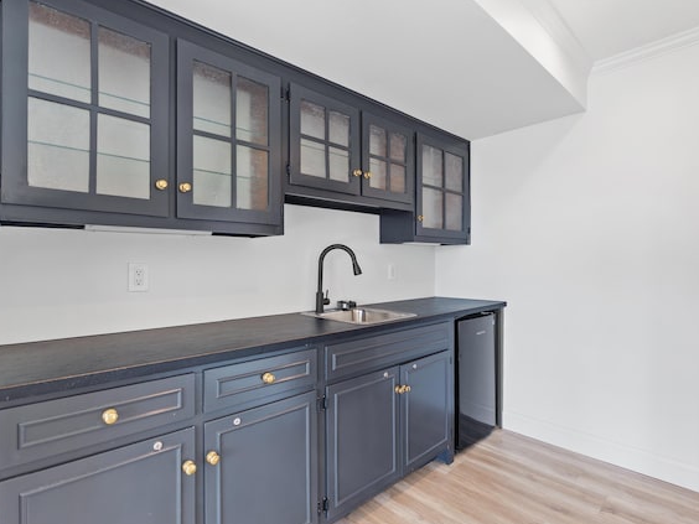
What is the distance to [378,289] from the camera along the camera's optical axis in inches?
109

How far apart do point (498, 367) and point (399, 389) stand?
1.19m

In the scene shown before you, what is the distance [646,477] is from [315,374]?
2.06 m

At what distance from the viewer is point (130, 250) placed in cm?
167

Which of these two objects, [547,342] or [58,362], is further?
[547,342]

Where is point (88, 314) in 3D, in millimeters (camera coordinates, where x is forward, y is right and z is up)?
(1565, -1020, -204)

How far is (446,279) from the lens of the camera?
3.18 meters

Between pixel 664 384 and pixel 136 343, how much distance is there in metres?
2.67

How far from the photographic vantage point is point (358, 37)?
168 centimetres

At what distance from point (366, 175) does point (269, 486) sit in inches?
62.0

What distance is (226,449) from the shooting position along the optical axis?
1.34 m

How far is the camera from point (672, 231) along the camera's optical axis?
82.4 inches

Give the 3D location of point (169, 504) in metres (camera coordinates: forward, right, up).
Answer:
(1.22, -0.55, -0.75)

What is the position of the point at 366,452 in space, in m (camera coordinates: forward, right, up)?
(1.81, 0.08, -0.89)

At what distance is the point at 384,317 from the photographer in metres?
2.39

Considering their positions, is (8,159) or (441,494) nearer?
(8,159)

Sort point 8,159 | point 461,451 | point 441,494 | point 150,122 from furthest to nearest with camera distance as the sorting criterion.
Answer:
point 461,451
point 441,494
point 150,122
point 8,159

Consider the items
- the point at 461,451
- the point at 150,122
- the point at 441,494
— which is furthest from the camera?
the point at 461,451

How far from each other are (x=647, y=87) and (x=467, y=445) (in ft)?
7.93

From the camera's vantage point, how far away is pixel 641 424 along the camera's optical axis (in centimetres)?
221

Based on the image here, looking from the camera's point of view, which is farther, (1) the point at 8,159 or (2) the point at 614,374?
(2) the point at 614,374

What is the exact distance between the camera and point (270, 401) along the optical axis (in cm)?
146

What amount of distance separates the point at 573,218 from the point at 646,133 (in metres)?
0.61
